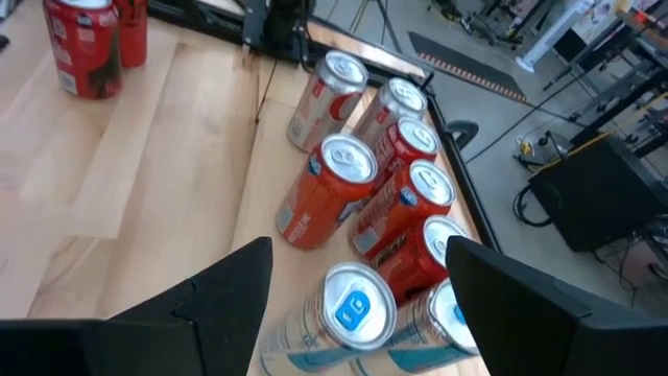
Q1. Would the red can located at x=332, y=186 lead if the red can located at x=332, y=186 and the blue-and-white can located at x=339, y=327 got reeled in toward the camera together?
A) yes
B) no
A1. B) no

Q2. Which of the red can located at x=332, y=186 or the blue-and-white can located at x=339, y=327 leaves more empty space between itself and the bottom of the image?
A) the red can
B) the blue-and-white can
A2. A) the red can

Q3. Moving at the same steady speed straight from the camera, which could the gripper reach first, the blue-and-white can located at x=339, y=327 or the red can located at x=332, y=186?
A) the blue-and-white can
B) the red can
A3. A) the blue-and-white can

